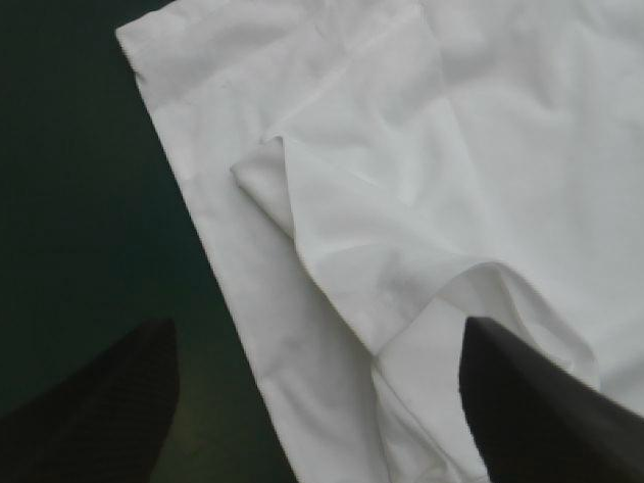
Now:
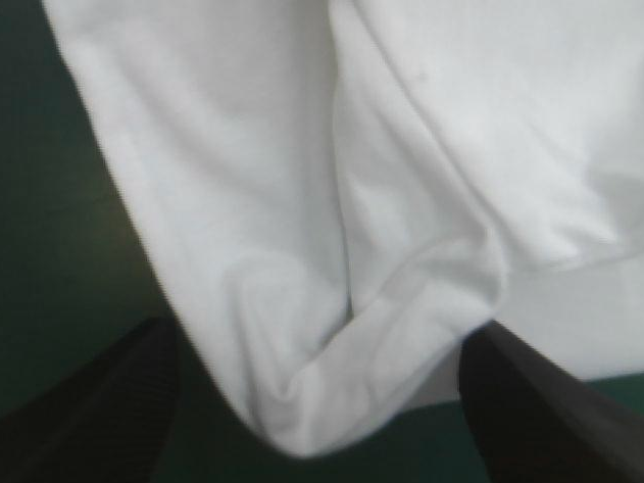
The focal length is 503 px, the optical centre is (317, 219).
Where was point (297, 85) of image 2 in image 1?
[358, 395]
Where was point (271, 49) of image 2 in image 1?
[346, 380]
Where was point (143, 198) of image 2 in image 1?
[291, 454]
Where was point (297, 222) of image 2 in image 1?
[364, 462]
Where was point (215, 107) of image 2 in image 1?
[323, 408]
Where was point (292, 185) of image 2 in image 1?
[360, 443]
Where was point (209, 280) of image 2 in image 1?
out of view
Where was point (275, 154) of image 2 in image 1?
[351, 428]
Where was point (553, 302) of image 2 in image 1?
out of view
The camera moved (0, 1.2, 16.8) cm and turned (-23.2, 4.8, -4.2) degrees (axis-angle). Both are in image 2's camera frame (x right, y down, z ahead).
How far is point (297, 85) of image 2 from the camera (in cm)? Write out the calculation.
In image 1: (358, 395)
Lens distortion: small
With the camera's turn undone = (358, 395) rotated by (23.2, -4.8, 4.2) degrees = (309, 185)
Disparity in y = 185 - 85 = 100 px
Pixels from centre = 185 - 219 = -34 px
Depth = (focal length · move down - pixels from centre · move ahead) / disparity = (503 · 1.2 - (-34) · 16.8) / 100 = (603.6 - (-571.2)) / 100 = 1174.8 / 100 = 11.7 cm
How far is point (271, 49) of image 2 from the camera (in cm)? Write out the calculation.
In image 1: (346, 380)
Lens distortion: small
With the camera's turn undone = (346, 380) rotated by (23.2, -4.8, 4.2) degrees = (299, 171)
Disparity in y = 171 - 49 = 122 px
Pixels from centre = 171 - 219 = -48 px
Depth = (focal length · move down - pixels from centre · move ahead) / disparity = (503 · 1.2 - (-48) · 16.8) / 122 = (603.6 - (-806.4)) / 122 = 1410 / 122 = 11.6 cm
